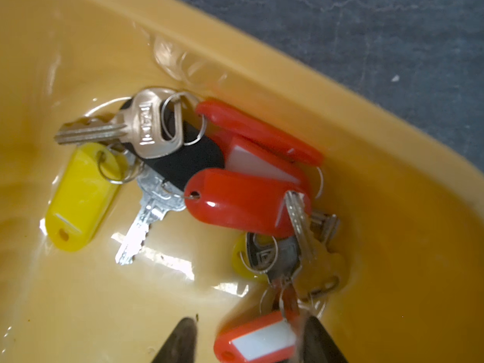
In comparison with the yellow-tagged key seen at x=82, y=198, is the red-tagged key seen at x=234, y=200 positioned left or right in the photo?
Right

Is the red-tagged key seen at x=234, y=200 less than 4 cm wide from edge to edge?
Yep

